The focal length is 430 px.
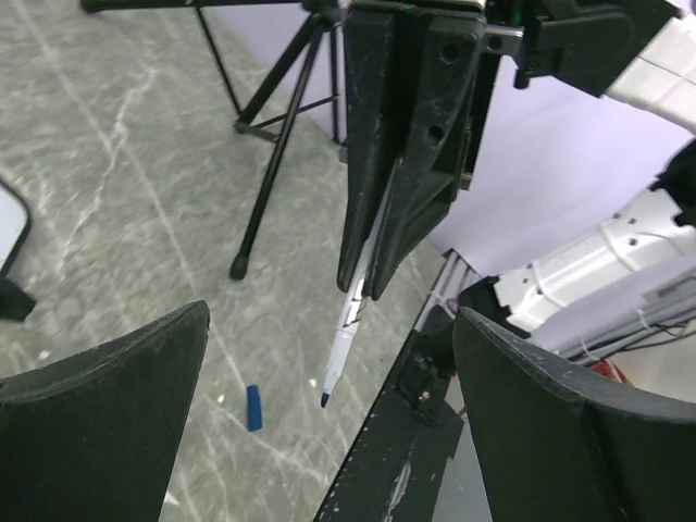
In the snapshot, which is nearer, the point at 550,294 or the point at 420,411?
the point at 550,294

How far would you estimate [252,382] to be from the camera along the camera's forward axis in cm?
41.3

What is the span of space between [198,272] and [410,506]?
13.00 inches

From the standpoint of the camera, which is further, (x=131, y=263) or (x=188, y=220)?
(x=188, y=220)

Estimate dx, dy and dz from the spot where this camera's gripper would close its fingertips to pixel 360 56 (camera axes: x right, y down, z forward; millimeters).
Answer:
(12, -107, 32)

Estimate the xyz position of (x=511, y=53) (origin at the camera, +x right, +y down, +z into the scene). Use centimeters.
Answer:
(7.0, -8.9, 18.0)

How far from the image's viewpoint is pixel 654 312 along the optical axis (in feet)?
2.364

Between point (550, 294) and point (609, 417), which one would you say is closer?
point (609, 417)

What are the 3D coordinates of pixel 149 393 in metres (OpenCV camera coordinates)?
(-0.049, 0.032, 0.105)

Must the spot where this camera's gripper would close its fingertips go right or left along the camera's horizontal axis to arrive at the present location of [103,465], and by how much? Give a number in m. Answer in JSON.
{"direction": "left", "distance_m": 0.044}

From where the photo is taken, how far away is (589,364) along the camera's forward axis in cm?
80.0

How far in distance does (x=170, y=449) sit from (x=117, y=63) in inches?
22.82

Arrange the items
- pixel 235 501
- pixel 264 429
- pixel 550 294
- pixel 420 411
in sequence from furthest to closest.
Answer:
pixel 420 411
pixel 550 294
pixel 264 429
pixel 235 501

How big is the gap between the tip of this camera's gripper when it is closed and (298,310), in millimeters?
359

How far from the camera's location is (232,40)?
761 mm

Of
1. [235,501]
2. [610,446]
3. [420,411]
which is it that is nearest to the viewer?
[610,446]

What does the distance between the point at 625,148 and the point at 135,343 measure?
2.493 ft

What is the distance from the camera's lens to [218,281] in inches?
17.88

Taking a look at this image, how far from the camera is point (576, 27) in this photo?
22.6cm

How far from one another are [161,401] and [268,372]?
327 millimetres

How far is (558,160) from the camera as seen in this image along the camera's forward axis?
697mm

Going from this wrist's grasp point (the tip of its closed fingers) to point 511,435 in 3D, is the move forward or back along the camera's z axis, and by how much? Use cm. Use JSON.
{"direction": "back", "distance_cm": 5.3}

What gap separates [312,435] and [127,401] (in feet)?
1.166

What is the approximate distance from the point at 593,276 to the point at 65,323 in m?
0.490

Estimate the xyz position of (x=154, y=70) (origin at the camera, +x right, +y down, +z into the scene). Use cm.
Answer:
(-26.4, -26.7, 58.1)

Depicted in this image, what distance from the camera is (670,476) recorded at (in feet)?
0.175

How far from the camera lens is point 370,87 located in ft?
0.613
